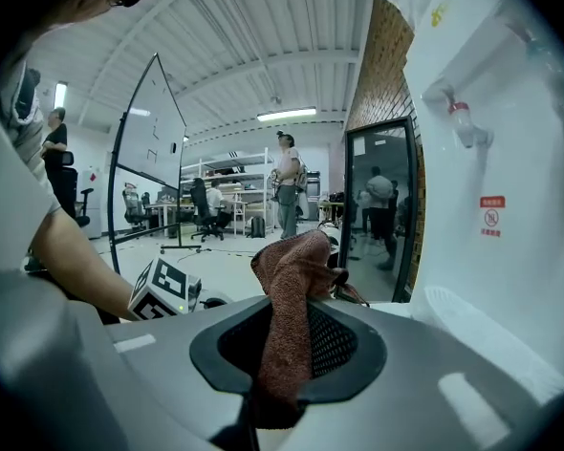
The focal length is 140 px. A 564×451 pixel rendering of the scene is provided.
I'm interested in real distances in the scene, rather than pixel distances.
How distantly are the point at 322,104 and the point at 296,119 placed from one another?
0.76 meters

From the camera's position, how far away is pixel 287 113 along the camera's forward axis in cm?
243.6

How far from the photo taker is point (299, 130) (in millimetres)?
3372

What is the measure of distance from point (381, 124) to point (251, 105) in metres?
3.19

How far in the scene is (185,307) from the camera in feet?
0.56

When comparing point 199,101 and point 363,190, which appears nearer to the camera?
point 363,190

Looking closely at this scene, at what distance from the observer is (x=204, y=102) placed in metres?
2.29

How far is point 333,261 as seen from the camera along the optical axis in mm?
891

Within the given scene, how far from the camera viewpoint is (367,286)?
2.252 feet

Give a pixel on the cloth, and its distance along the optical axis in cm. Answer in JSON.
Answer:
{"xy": [292, 271], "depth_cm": 9.9}

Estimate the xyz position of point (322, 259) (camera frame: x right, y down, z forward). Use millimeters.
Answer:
(31, 26, 107)

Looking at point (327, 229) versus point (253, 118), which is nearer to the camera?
point (327, 229)

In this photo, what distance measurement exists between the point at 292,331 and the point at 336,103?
3.88 metres

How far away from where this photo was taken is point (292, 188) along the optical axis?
1.85 metres

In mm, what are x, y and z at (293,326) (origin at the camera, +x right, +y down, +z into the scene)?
(7, 65, 82)

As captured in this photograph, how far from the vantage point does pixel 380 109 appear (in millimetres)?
948

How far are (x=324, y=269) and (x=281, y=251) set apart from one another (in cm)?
3.6

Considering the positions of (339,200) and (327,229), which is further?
(339,200)
